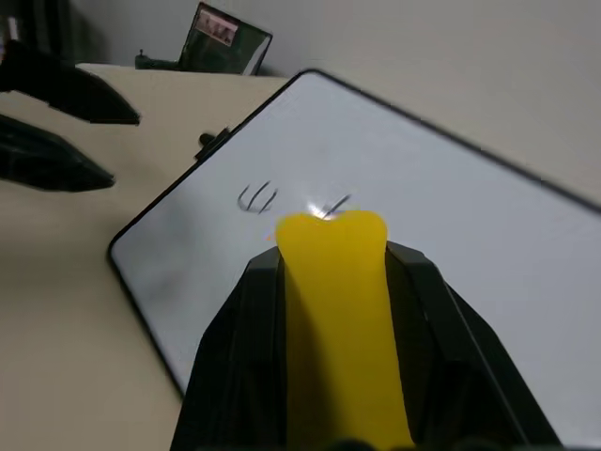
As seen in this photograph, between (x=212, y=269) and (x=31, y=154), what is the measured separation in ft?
0.348

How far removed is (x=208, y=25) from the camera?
90.2cm

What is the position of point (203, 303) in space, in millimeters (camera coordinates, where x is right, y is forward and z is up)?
(-49, 197, -42)

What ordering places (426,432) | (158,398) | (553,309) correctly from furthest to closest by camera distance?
(158,398) → (553,309) → (426,432)

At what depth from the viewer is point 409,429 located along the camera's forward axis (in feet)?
0.243

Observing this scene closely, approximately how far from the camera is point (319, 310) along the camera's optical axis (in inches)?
3.45

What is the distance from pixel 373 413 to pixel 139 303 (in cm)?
17.5

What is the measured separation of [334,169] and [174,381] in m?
0.150

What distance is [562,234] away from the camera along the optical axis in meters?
0.148

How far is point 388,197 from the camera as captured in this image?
0.609ft

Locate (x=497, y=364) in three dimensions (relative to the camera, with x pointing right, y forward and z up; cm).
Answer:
(3.4, 6.1, -2.3)

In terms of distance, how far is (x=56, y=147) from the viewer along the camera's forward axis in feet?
0.619

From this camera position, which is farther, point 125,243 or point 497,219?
point 125,243

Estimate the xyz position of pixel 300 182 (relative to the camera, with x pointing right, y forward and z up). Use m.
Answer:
(0.003, 0.210, 0.024)

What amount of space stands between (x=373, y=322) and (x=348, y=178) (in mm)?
125

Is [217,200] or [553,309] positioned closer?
[553,309]

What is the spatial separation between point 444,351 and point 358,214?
0.156ft

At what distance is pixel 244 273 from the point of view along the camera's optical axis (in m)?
0.084

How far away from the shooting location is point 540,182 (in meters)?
0.162

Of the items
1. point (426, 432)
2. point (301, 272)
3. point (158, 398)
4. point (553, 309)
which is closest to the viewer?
point (426, 432)

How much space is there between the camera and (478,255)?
0.515 ft

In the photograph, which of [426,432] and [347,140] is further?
[347,140]

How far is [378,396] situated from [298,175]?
151 millimetres
